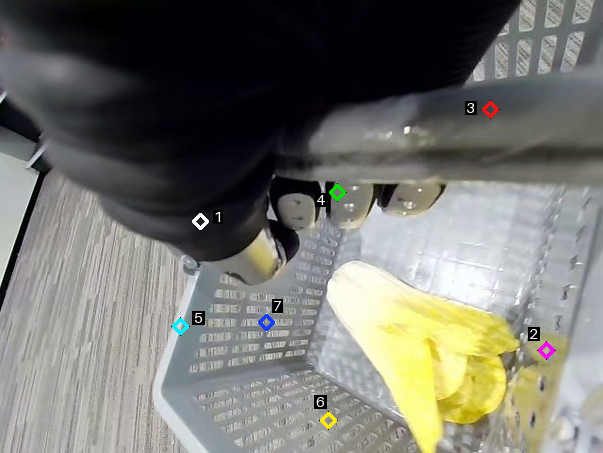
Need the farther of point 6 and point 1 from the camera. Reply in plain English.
Of point 6 and point 1, the more remote from the camera is point 6.
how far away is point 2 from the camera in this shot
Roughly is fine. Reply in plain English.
The depth of point 2 is 0.16 meters.
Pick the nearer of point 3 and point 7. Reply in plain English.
For point 3 versus point 7, closer to the camera is point 3.
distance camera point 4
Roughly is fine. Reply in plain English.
The camera sees point 4 at a depth of 0.09 meters.
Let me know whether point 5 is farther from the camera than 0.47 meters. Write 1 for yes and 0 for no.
0
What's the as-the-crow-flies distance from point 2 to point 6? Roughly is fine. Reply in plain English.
The segment joining point 2 and point 6 has a length of 0.18 meters.
